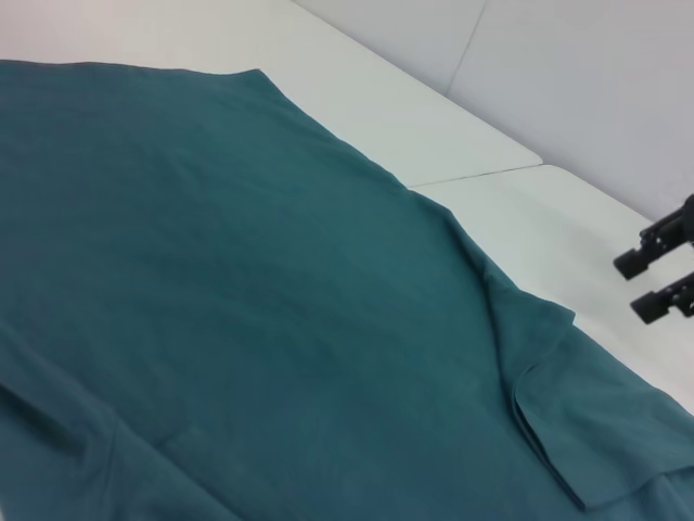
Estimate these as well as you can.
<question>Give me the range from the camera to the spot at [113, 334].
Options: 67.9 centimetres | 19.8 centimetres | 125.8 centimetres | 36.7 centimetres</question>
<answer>36.7 centimetres</answer>
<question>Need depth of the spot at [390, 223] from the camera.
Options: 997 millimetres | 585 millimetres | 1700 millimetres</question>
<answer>585 millimetres</answer>
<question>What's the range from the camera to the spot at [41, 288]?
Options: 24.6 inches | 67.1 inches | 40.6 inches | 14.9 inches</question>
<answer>14.9 inches</answer>
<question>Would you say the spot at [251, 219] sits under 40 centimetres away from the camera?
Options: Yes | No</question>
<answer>No</answer>
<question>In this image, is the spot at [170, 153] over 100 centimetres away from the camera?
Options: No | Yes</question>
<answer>No</answer>
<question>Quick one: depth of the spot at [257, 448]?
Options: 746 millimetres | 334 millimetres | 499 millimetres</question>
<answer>334 millimetres</answer>
